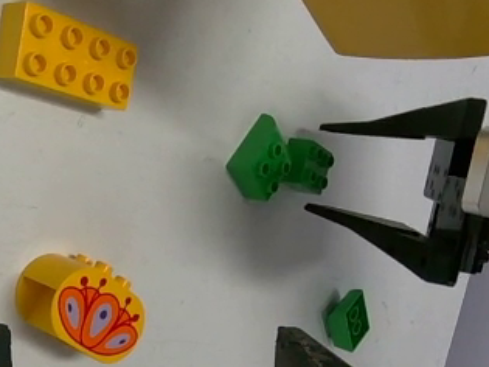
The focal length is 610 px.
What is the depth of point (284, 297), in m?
0.471
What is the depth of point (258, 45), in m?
0.384
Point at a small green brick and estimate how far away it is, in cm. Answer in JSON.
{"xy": [258, 167], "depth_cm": 37.9}
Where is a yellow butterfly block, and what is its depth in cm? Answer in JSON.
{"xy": [72, 296], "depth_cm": 28.4}
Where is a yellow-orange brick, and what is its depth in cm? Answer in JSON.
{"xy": [47, 50], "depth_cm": 26.0}
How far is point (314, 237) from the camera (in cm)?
48.1
